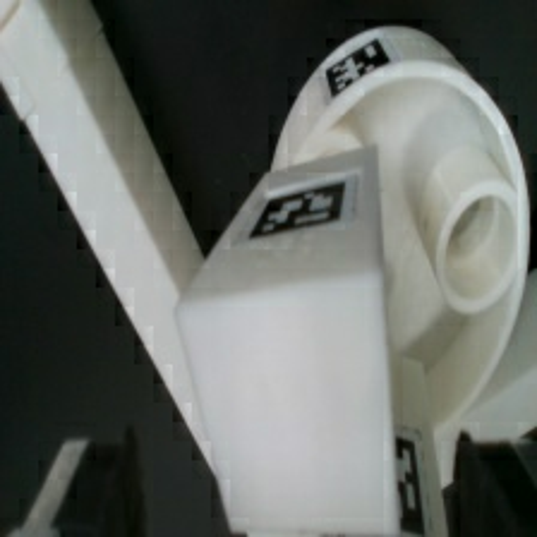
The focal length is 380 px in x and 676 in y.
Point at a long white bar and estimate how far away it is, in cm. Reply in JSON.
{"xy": [85, 192], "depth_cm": 13.3}
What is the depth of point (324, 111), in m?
0.13
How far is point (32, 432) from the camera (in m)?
0.21
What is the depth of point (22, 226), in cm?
17.0
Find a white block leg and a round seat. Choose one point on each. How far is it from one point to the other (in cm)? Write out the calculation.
White block leg: at (288, 360), depth ≈ 6.4 cm
Round seat: at (444, 228), depth ≈ 13.9 cm
Gap across the image ≈ 6.3 cm
Depth gap = 13.9 − 6.4 = 7.5 cm
Total distance = √(gap across the image² + depth gap²) = √(6.3² + 7.5²) = 9.8 cm
